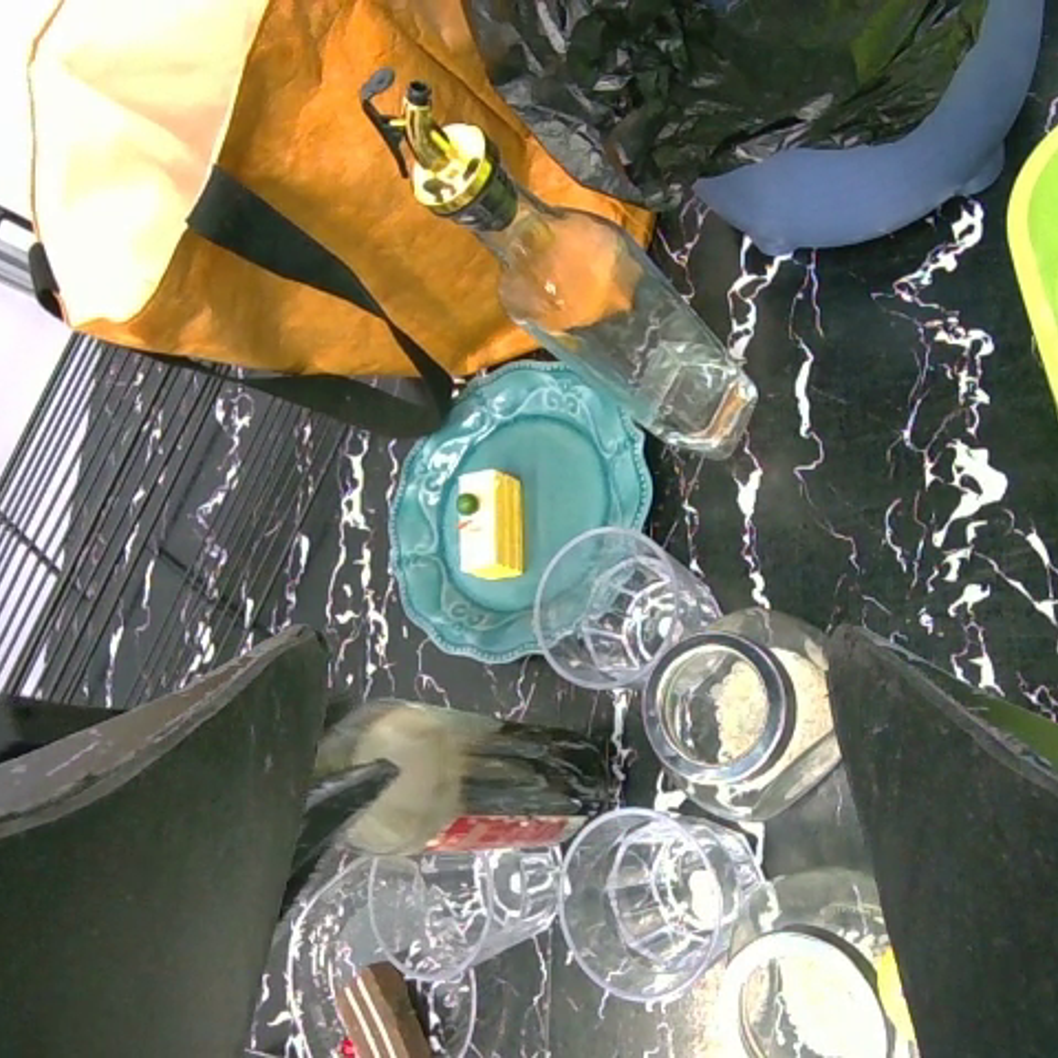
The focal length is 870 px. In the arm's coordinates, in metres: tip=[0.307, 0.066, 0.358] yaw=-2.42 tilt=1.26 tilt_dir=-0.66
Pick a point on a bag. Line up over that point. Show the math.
Bag: at (653, 98)
Going straight down, the gripper lands at: (929, 771)
Offset right in the picture ≈ -0.027 m
Offset up in the picture ≈ 0.231 m
Picture right, in the arm's axes = (cos(yaw), sin(yaw)) = (cos(-2.42), sin(-2.42)) = (-0.751, -0.661)
Picture up, in the arm's axes = (-sin(yaw), cos(yaw)) = (0.661, -0.751)
Move = offset right × picture right + offset up × picture up = -0.027 × (-0.751, -0.661) + 0.231 × (0.661, -0.751) = (0.173, -0.156) m
New position = tip + move = (0.307, 0.066) + (0.173, -0.156) = (0.480, -0.090) m
Length of the move = √(0.173² + (-0.156)²) = 0.233 m
Lined up before moving (within 0.02 m)? 0.233 ≥ 0.02, so no
